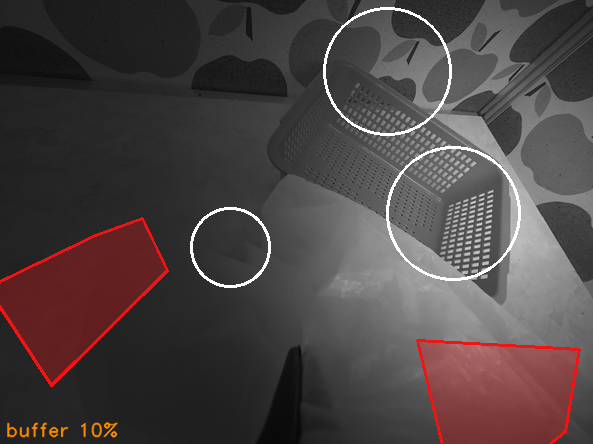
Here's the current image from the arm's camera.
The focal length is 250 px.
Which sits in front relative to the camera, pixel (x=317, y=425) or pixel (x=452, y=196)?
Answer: pixel (x=317, y=425)
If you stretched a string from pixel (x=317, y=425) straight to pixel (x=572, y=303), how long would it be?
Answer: 70.3 centimetres
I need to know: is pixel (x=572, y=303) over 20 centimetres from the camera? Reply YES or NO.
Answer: YES
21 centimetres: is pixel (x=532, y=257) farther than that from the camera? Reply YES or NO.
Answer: YES
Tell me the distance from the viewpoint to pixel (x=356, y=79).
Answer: 42.3 centimetres
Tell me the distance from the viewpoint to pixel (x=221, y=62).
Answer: 43.7 centimetres
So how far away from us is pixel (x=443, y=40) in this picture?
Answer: 50.0 centimetres
